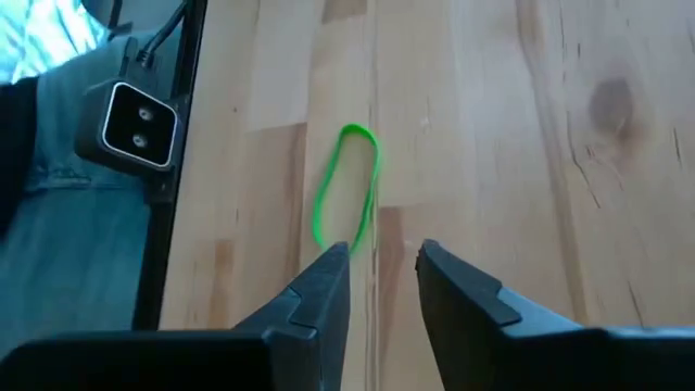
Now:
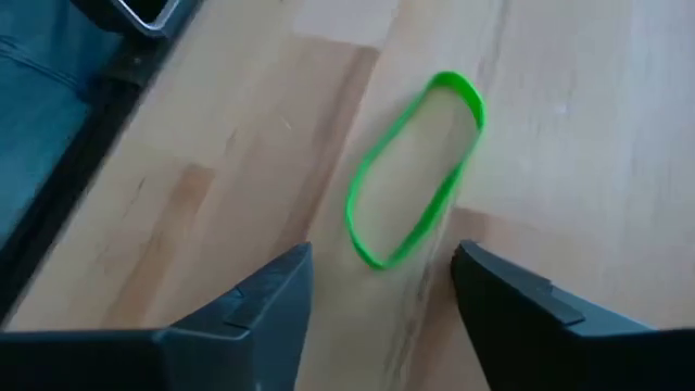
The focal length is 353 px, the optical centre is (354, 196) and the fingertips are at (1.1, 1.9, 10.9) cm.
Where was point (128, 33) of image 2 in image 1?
[149, 173]
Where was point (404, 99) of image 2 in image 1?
[329, 149]
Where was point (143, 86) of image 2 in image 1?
[174, 201]
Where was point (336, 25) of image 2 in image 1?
[275, 114]
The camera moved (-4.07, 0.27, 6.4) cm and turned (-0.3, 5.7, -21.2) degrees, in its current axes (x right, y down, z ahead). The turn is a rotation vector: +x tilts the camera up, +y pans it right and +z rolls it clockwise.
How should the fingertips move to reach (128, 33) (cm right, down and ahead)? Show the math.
Match in image 1: (149, 173)
Lens distortion: small
With the camera's turn undone = (149, 173) rotated by (0.3, -5.7, 21.2) degrees = (124, 86)
Shift in y = 86 - 33 = 53 px
Pixels from centre = 86 - 196 = -110 px
Depth = (focal length * move down - pixels from centre * move ahead) / shift = (353 * 0.27 - (-110) * 6.4) / 53 = (95.31 - (-704)) / 53 = 799.31 / 53 = 15.1 cm
Right of the camera: about -9.8 cm
Down from the camera: about -7.1 cm
From the fingertips = (right, down, depth) - fingertips = (-9.8, -7.1, 15.1) - (1.1, 1.9, 10.9) = (-10.9, -9.0, 4.2) cm
If I closed now, would that point be between the fingertips? no
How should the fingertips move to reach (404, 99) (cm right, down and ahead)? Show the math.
Match in image 1: (329, 149)
Lens distortion: small
With the camera's turn undone = (329, 149) rotated by (0.3, -5.7, 21.2) degrees = (313, 134)
Shift in x = 313 - 404 = -91 px
Pixels from centre = 313 - 354 = -41 px
Depth = (focal length * move right - pixels from centre * move ahead) / shift = (353 * (-4.07) - (-41) * 6.4) / (-91) = (-1436.71 - (-262.4)) / (-91) = -1174.31 / (-91) = 12.9 cm
Right of the camera = (x - centre x) * depth / focal length = (404 - 354) * 12.9 / 353 = 1.8 cm
Down from the camera = (y - centre y) * depth / focal length = (99 - 196) * 12.9 / 353 = -3.5 cm
From the fingertips = (right, down, depth) - fingertips = (1.8, -3.5, 12.9) - (1.1, 1.9, 10.9) = (0.7, -5.4, 2.0) cm
If I closed now, would that point be between the fingertips? no
